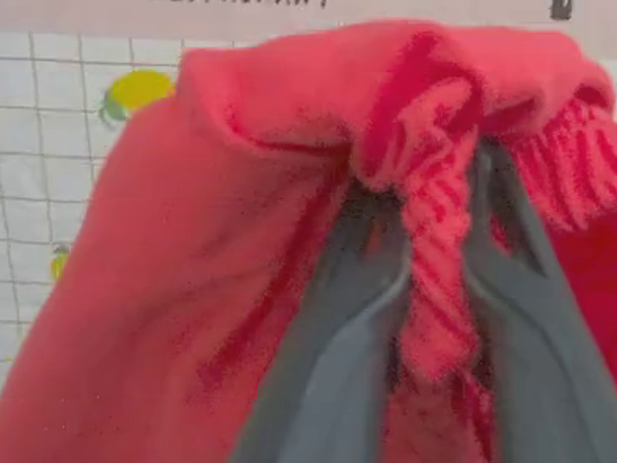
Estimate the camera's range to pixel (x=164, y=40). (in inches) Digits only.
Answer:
29.0
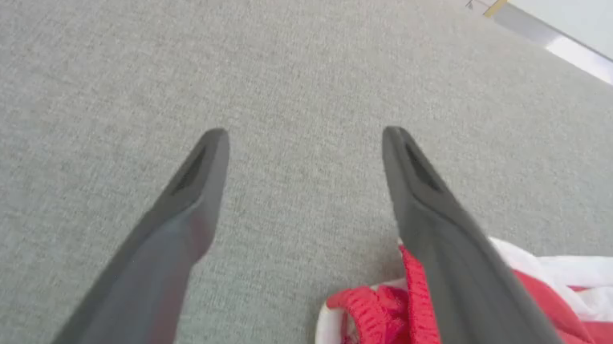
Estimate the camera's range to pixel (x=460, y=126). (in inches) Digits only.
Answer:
11.2
